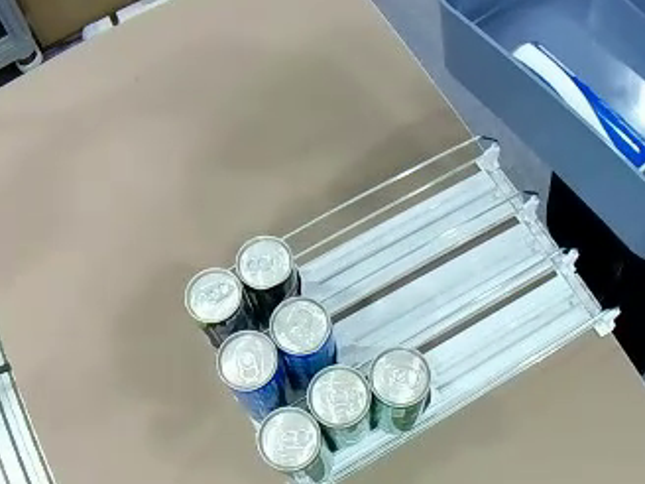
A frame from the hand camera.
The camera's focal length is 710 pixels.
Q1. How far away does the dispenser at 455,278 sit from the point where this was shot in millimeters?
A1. around 742 mm

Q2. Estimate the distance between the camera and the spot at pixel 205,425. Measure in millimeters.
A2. around 701 mm

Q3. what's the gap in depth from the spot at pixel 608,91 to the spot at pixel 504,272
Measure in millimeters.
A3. around 198 mm

